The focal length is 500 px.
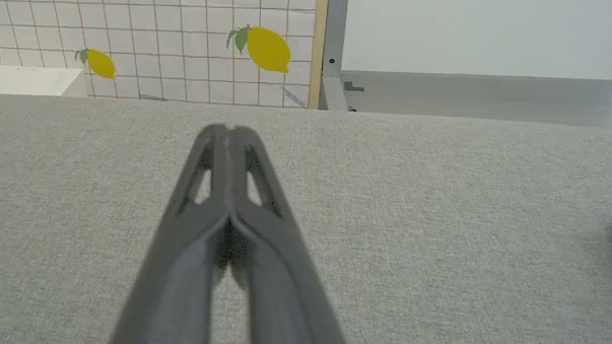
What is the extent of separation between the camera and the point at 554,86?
116.6 centimetres

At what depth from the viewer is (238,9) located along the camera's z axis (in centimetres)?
87.3

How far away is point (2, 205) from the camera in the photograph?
0.299 metres

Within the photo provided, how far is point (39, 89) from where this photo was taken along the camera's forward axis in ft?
2.857

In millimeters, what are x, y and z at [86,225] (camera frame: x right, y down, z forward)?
(-132, 34, 294)

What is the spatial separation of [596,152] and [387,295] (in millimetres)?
245

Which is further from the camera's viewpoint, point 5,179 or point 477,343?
point 5,179

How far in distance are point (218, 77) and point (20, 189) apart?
67.3cm

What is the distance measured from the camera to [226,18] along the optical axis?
884 millimetres

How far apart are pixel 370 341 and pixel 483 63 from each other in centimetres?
98.8

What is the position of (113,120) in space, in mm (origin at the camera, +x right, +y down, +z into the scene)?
(-161, -41, 402)

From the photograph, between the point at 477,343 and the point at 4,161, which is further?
the point at 4,161

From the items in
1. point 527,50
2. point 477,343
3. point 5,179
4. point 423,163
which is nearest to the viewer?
point 477,343

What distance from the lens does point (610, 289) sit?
11.88 inches

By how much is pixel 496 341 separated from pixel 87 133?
0.998 feet

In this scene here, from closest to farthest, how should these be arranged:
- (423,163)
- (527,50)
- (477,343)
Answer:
(477,343)
(423,163)
(527,50)

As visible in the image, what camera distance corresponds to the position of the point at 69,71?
93.8cm

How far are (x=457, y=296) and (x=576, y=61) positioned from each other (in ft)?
3.336

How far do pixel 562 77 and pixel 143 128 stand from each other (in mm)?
1028

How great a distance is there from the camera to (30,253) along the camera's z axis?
273mm

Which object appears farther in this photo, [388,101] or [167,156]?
[388,101]

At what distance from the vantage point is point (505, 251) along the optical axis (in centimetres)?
31.7

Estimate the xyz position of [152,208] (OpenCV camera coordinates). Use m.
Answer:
(-0.096, 0.024, 0.312)
